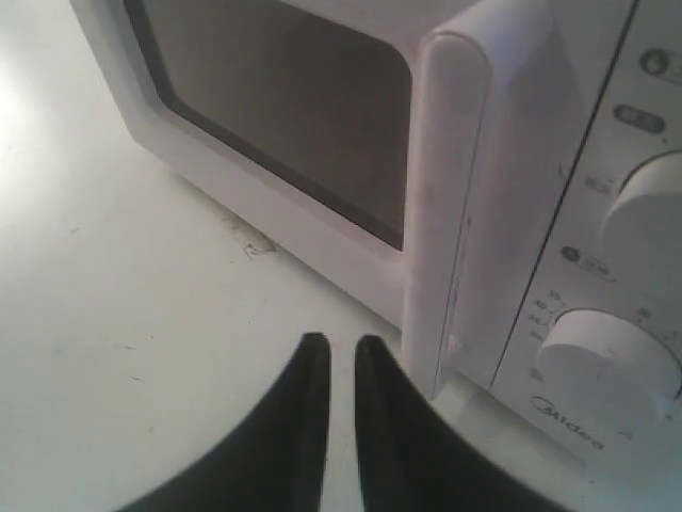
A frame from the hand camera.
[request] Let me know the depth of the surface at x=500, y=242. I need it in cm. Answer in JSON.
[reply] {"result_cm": 19.8}
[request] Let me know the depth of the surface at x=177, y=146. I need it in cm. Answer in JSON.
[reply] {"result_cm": 37.7}
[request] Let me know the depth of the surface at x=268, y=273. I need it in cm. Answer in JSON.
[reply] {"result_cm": 36.9}
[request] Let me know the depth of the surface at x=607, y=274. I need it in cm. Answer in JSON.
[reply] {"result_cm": 17.3}
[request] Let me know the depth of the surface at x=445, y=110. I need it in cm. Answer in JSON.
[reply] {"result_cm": 14.0}
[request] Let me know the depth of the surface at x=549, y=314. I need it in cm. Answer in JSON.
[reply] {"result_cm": 20.5}
